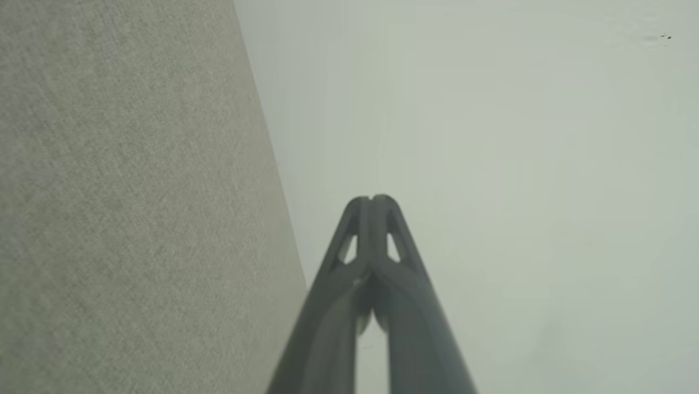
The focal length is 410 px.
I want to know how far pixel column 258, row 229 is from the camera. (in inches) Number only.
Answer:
15.3
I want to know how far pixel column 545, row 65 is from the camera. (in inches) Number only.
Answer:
22.0
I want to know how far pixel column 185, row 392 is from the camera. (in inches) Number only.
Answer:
10.1
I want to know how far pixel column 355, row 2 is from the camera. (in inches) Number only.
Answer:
21.0
